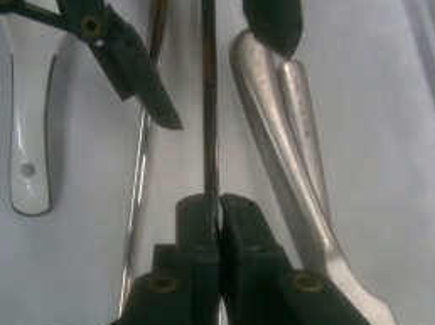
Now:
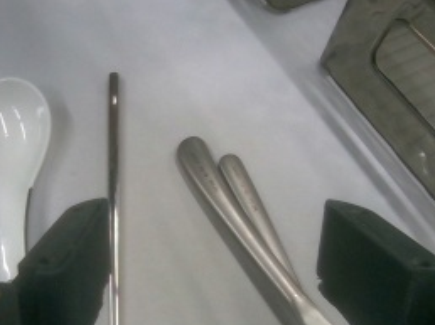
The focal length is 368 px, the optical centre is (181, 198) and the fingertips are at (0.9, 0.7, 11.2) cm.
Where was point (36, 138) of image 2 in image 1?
out of view
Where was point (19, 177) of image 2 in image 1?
[41, 41]
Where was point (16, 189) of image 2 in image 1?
[35, 56]
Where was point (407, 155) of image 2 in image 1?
out of view
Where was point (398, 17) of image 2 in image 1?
out of view
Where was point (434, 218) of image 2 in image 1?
out of view
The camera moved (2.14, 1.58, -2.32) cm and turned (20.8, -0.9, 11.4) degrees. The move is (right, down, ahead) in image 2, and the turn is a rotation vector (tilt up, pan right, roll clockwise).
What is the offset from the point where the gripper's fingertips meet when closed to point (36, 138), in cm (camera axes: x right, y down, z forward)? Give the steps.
Same point in image 1: out of view, so can't triangulate
Depth by eye ≈ 20.1 cm
Right of the camera = (x − centre x) × depth / focal length = (36 − 181) × 20.1 / 368 = -7.9 cm
Down from the camera = (y − centre y) × depth / focal length = (138 − 198) × 20.1 / 368 = -3.3 cm
From the fingertips = (right, down, depth) − fingertips = (-7.9, -3.3, 20.1) − (0.9, 0.7, 11.2) = (-8.8, -4.0, 8.9) cm
Would closing now pinch that exact spot? no
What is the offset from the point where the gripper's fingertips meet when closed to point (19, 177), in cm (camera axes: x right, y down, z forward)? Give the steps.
Same point in image 1: (41, 41)
Lens distortion: small
Without the rotation = (41, 41) rotated by (-20.8, 0.9, -11.4) degrees = (43, 210)
Parallax in y = 210 − 177 = 33 px
Pixels from centre = 210 − 198 = 12 px
Depth = (focal length × move down − pixels from centre × move ahead) / parallax = (368 × 1.58 − 12 × (-2.32)) / 33 = (581.44 − (-27.84)) / 33 = 609.28 / 33 = 18.5 cm
Right of the camera = (x − centre x) × depth / focal length = (19 − 181) × 18.5 / 368 = -8.1 cm
Down from the camera = (y − centre y) × depth / focal length = (177 − 198) × 18.5 / 368 = -1.1 cm
From the fingertips = (right, down, depth) − fingertips = (-8.1, -1.1, 18.5) − (0.9, 0.7, 11.2) = (-9.0, -1.8, 7.3) cm
Would closing now pinch that exact spot? no
